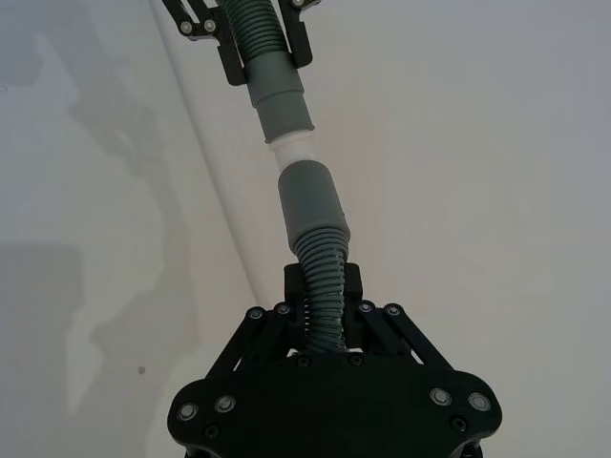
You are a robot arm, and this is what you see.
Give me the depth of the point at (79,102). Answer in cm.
35.7 cm
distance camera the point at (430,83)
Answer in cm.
44.1 cm
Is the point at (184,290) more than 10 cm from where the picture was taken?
yep
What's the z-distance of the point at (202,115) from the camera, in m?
0.444 m
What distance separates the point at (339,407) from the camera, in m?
0.104 m
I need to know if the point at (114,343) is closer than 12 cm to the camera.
nope
